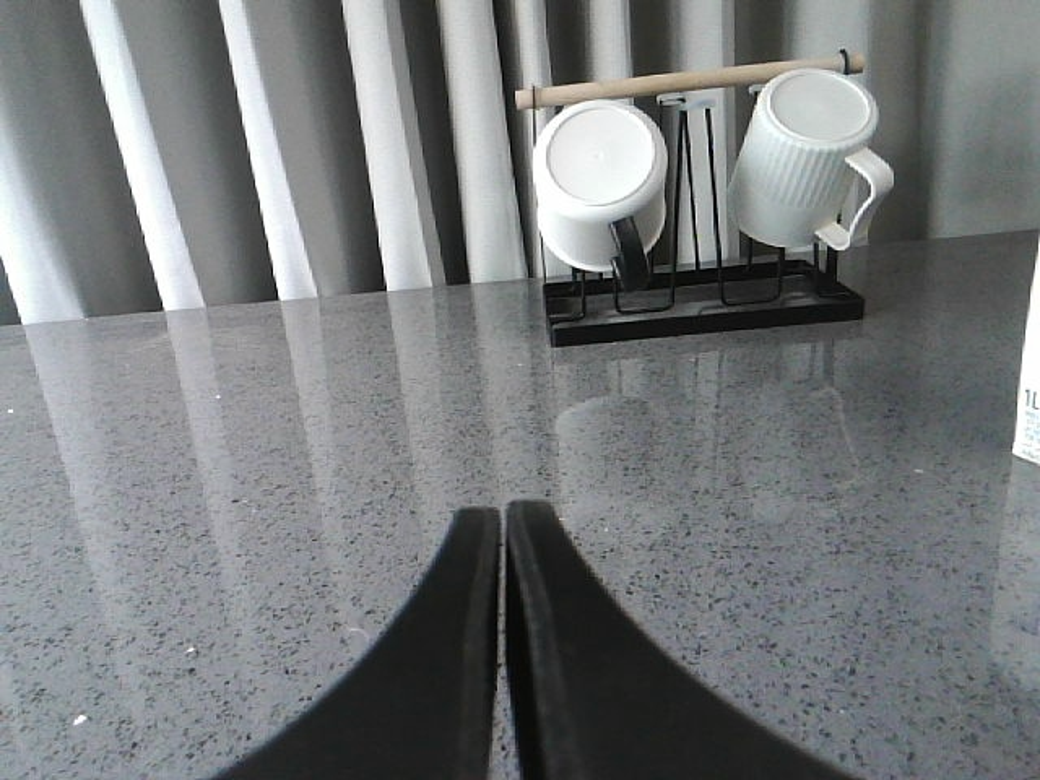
**Question:** Is the cup narrow enough for fingers limited to a 19 centimeters opening? Return a boolean.
**Answer:** true

**Question:** Along the camera's axes, how far is it from the cup at 803,155 to the handle at 629,264 in each of left/right, up/down and forward/back?
**Answer:** left: 10.7 centimeters, down: 6.7 centimeters and forward: 0.8 centimeters

